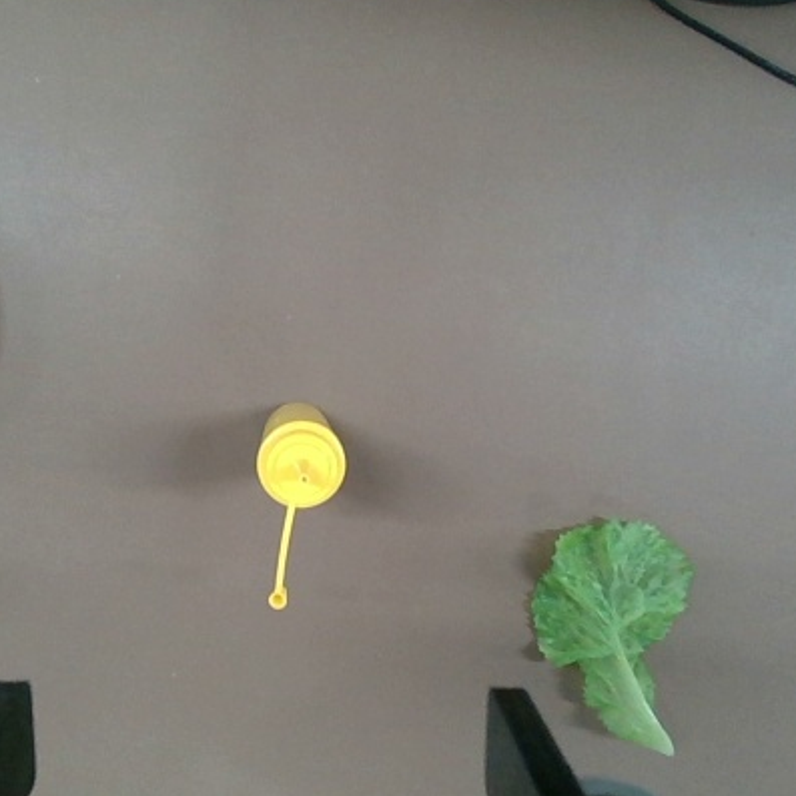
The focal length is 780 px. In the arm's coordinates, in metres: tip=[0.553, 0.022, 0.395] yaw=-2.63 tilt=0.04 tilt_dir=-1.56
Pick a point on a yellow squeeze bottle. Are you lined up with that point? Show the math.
Yellow squeeze bottle: at (301, 464)
Where the gripper would land: (284, 498)
Offset right in the picture ≈ 0.009 m
Offset up in the picture ≈ 0.019 m
Picture right, in the arm's axes = (cos(yaw), sin(yaw)) = (cos(-2.63), sin(-2.63)) = (-0.872, -0.490)
Picture up, in the arm's axes = (-sin(yaw), cos(yaw)) = (0.490, -0.872)
Move = offset right × picture right + offset up × picture up = 0.009 × (-0.872, -0.490) + 0.019 × (0.490, -0.872) = (0.001, -0.021) m
New position = tip + move = (0.553, 0.022) + (0.001, -0.021) = (0.554, 0.001) m
Length of the move = √(0.001² + (-0.021)²) = 0.021 m
Lined up (within 0.02 m)? 0.021 ≥ 0.02, so no
